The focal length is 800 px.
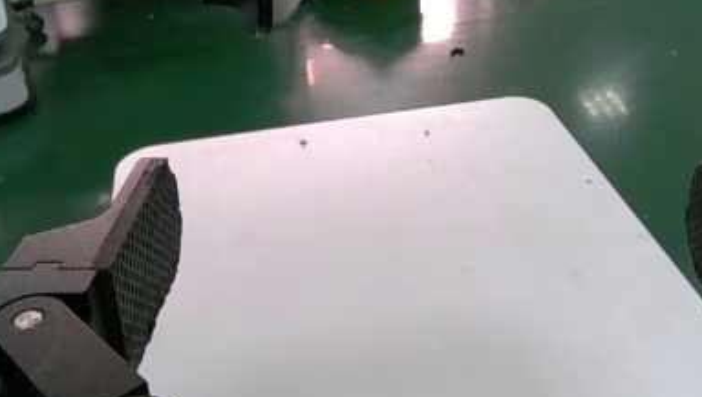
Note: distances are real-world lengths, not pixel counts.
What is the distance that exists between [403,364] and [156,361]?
21.3cm

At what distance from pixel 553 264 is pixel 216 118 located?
4.882 feet

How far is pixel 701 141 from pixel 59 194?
152.8cm

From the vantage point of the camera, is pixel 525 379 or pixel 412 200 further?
pixel 412 200

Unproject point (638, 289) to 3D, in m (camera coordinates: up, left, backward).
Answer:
(-0.084, -0.267, -0.738)

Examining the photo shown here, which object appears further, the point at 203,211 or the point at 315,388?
the point at 203,211

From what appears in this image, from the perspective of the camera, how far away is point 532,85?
2.145 m

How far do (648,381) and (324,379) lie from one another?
0.267m

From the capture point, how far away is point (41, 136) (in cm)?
210.4

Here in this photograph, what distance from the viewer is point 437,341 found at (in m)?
0.705

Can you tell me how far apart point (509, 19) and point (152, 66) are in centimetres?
111.6

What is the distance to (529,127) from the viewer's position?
0.965m

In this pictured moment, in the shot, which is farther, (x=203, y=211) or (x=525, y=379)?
(x=203, y=211)

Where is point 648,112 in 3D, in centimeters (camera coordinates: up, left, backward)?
(22.1, -76.3, -201.0)

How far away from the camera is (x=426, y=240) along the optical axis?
81.0cm

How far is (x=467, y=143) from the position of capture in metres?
0.944

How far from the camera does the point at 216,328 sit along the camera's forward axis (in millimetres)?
733

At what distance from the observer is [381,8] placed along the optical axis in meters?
2.629

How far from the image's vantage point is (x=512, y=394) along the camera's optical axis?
2.152 ft

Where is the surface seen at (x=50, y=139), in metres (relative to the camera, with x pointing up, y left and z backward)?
(0.155, 0.779, -2.089)

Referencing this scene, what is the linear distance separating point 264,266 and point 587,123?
1.402m
